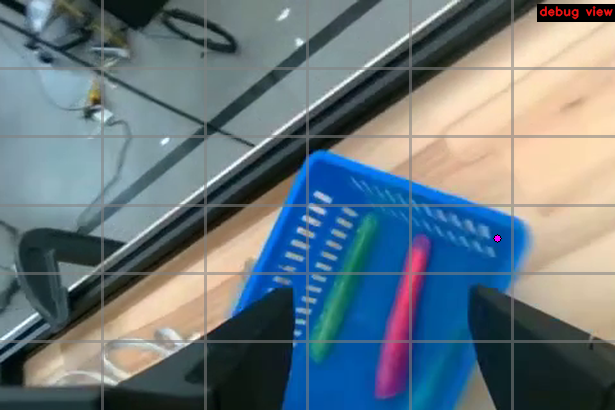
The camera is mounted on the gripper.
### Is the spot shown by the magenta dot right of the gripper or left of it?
right

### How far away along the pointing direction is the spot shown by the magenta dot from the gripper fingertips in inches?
2.7

